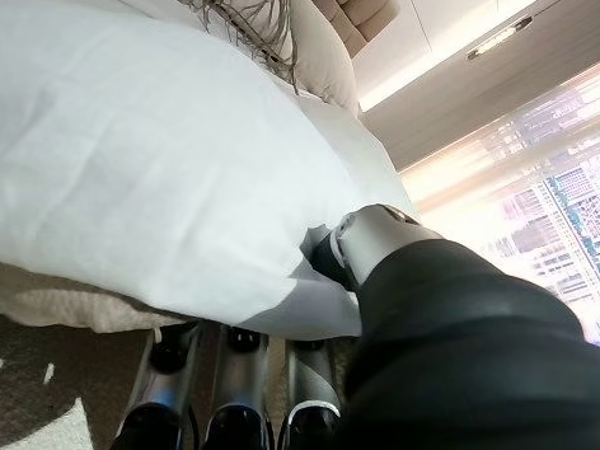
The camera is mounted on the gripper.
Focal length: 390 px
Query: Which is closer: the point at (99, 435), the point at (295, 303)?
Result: the point at (295, 303)
